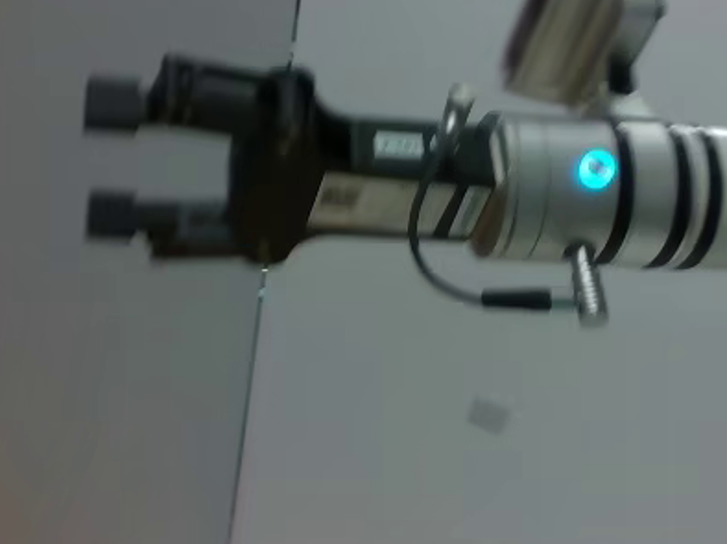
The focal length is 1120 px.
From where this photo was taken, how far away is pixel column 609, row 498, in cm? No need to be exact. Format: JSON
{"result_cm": 84}
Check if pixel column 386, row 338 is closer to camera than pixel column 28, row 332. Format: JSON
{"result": false}
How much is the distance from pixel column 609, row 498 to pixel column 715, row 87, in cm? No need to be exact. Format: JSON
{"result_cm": 32}
